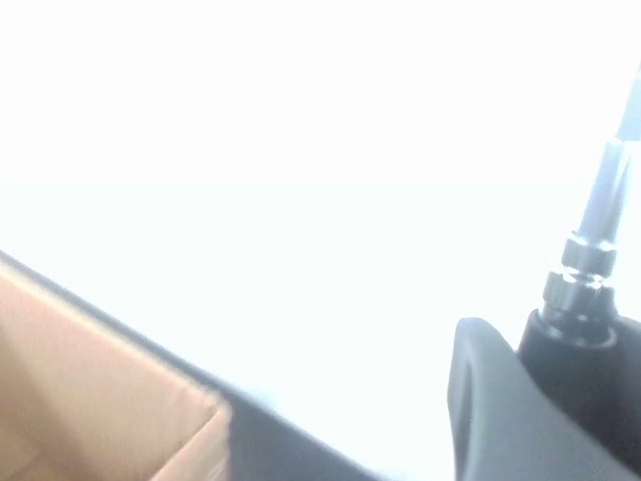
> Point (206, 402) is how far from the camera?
Somewhere near 0.235 m.
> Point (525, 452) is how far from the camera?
Somewhere near 0.071 m.
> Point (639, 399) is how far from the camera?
Somewhere near 0.106 m.
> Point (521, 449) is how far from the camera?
Somewhere near 0.071 m.
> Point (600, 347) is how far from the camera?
Somewhere near 0.113 m.
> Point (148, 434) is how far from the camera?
Somewhere near 0.267 m.
